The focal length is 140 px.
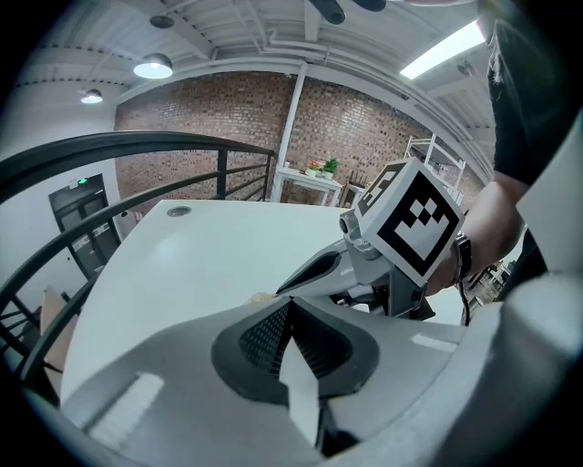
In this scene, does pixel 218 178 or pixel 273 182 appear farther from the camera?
pixel 273 182

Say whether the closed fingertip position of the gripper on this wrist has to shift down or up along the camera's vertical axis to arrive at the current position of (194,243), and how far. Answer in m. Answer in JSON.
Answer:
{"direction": "up", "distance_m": 0.032}

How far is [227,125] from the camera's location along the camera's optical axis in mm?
1952

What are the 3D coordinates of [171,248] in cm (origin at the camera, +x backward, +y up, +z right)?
(-19.8, -3.0, -21.7)

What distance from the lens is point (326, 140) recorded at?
2.03 meters

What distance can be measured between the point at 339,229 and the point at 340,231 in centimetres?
1.1

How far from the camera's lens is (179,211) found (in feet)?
0.99

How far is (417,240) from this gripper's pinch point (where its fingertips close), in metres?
0.10

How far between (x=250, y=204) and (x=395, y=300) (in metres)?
0.43

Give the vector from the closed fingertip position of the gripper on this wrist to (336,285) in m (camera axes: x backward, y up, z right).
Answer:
(0.000, 0.007, 0.029)

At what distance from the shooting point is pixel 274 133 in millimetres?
2022

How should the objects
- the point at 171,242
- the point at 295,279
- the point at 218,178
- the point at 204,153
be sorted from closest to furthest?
the point at 295,279 → the point at 171,242 → the point at 218,178 → the point at 204,153

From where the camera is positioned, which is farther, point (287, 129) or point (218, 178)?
point (287, 129)

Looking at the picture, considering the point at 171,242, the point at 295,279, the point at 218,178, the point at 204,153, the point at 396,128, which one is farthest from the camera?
the point at 204,153

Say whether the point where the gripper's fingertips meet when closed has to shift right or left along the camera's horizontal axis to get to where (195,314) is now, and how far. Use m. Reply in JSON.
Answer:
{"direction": "left", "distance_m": 0.124}

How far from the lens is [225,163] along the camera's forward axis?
0.86 metres

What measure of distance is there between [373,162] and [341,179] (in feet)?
2.20

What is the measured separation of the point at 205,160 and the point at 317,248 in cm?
301.0

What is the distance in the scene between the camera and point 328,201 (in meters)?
2.55

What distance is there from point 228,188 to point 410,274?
9.648 feet

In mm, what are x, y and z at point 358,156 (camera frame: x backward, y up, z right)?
(-2103, 1321, 1136)

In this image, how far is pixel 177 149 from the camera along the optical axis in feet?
1.41

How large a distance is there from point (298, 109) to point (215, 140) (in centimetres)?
193.7

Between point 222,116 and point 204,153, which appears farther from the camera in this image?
point 204,153

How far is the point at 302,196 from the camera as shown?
2.50 metres

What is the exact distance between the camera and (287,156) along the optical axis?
2186 mm

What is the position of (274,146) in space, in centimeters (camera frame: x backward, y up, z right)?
(-212.7, 146.6, -32.2)
